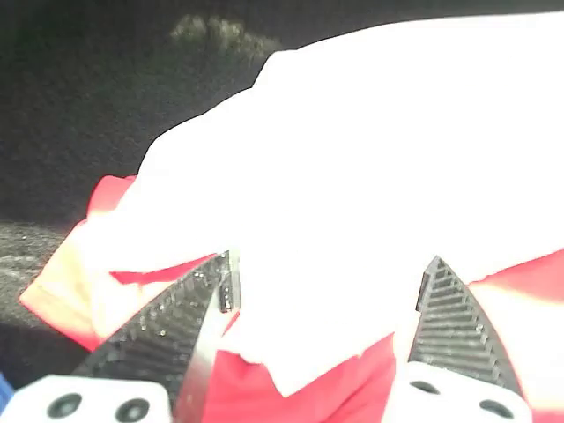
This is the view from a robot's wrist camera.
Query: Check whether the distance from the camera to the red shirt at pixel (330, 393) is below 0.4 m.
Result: yes
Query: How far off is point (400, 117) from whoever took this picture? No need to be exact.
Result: 0.17 m
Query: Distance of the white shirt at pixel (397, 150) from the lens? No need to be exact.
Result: 0.17 m
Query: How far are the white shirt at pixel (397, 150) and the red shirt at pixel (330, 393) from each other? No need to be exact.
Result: 0.12 m
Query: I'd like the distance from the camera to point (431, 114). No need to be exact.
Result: 0.18 m
